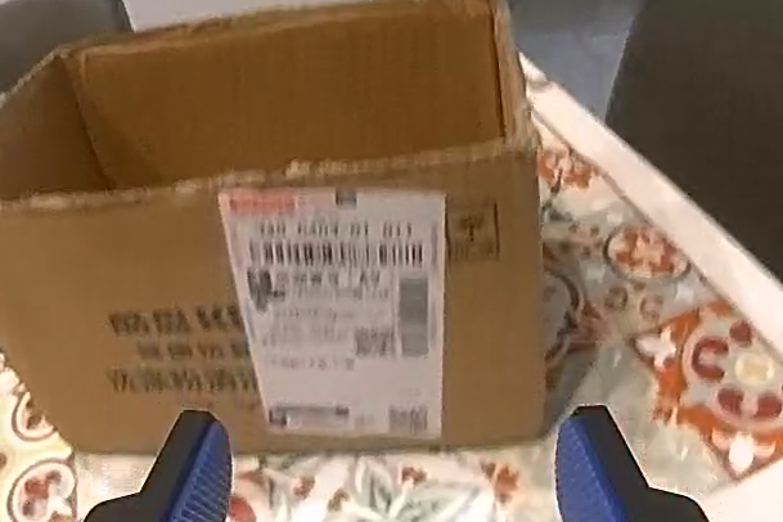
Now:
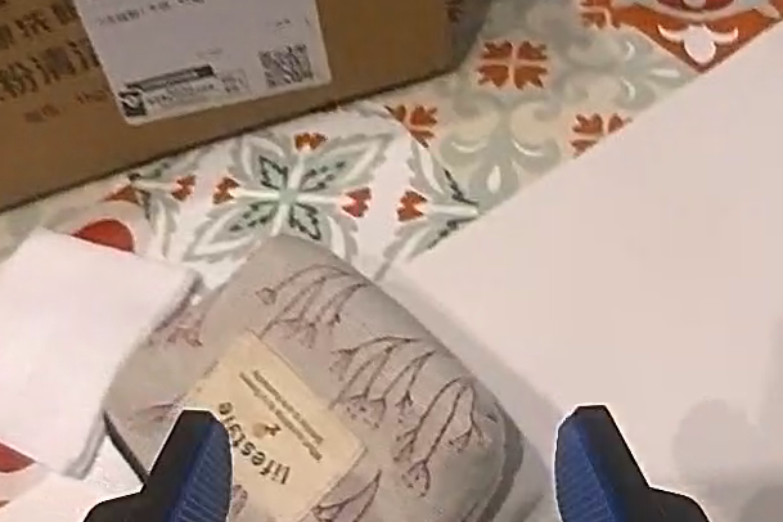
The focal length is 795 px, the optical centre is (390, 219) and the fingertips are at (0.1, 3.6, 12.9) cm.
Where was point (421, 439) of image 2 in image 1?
out of view
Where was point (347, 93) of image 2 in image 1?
[451, 442]
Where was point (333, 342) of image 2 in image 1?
out of view
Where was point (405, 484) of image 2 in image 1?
out of view
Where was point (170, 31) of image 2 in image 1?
[321, 380]
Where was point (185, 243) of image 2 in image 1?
out of view
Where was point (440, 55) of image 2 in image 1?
[531, 425]
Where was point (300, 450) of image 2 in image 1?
out of view
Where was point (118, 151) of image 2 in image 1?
[256, 441]
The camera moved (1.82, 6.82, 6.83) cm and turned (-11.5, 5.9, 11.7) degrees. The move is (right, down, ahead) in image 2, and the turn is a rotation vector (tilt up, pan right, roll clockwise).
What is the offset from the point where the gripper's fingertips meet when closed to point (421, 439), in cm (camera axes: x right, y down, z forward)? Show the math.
Match in image 1: out of view, so can't triangulate
Depth by eye ≈ 16.2 cm
Right of the camera = (x - centre x) · depth / focal length = (421 - 390) · 16.2 / 795 = 0.6 cm
Down from the camera = (y - centre y) · depth / focal length = (439 - 219) · 16.2 / 795 = 4.5 cm
Offset = (right, down, depth) - fingertips = (0.6, 4.5, 16.2) - (0.1, 3.6, 12.9) = (0.5, 0.9, 3.3) cm
Between the fingers? no
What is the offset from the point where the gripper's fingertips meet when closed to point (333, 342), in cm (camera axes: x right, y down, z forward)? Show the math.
Match in image 1: out of view, so can't triangulate
Depth by eye ≈ 18.4 cm
Right of the camera = (x - centre x) · depth / focal length = (333 - 390) · 18.4 / 795 = -1.3 cm
Down from the camera = (y - centre y) · depth / focal length = (342 - 219) · 18.4 / 795 = 2.8 cm
Offset = (right, down, depth) - fingertips = (-1.3, 2.8, 18.4) - (0.1, 3.6, 12.9) = (-1.4, -0.8, 5.5) cm
Between the fingers? no
